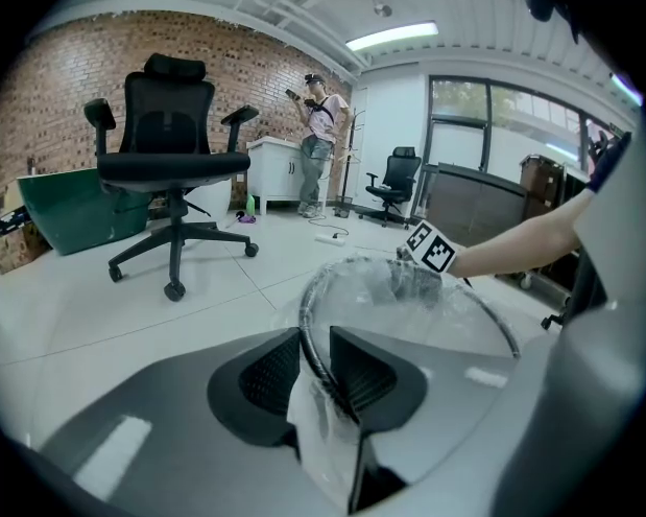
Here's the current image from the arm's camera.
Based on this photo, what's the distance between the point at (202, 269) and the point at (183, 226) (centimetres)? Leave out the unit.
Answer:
22.3
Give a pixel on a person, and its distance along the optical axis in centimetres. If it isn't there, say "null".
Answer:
(319, 146), 135.5 centimeters
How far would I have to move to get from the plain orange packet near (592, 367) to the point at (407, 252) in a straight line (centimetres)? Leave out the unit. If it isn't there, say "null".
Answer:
null
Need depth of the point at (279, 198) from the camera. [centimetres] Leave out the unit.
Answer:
163.5
